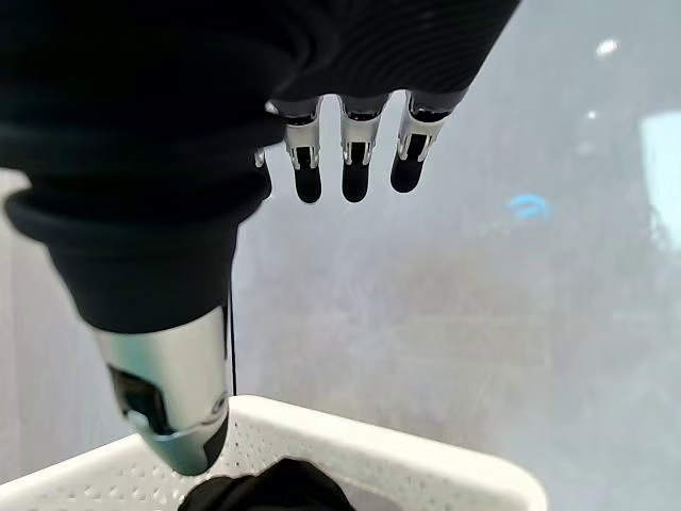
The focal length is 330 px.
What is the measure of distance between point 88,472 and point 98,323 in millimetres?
211

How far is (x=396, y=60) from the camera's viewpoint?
7.5 cm

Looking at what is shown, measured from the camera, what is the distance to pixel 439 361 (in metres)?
0.306

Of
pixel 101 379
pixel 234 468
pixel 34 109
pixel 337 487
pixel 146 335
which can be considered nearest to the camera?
pixel 34 109

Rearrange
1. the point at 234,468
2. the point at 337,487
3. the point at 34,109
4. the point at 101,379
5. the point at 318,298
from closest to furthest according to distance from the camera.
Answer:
the point at 34,109 → the point at 337,487 → the point at 234,468 → the point at 318,298 → the point at 101,379

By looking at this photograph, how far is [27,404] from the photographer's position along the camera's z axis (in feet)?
2.571

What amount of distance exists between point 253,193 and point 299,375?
351 mm

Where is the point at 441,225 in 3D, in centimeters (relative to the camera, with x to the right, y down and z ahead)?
(10.8, -4.3, 31.2)

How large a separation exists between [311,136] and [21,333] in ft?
3.259

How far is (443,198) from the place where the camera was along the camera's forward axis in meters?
0.311

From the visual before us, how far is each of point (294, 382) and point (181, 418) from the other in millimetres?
324

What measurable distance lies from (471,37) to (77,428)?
0.854m

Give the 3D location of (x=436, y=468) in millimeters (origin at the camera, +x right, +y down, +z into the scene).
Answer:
(59, 104, 177)

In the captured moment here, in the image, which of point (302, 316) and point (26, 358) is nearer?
point (302, 316)

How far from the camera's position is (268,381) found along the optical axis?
411 millimetres

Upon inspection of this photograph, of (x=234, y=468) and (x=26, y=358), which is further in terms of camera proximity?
(x=26, y=358)

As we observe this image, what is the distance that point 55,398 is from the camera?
705mm

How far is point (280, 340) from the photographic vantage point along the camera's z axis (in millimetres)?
407

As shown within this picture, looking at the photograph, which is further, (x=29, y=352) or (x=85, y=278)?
(x=29, y=352)

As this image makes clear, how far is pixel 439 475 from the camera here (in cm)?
17.6

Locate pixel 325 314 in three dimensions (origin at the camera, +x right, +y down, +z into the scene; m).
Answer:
(0.001, 0.048, 0.376)

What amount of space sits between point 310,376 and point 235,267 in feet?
0.578

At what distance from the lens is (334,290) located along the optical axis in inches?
14.64
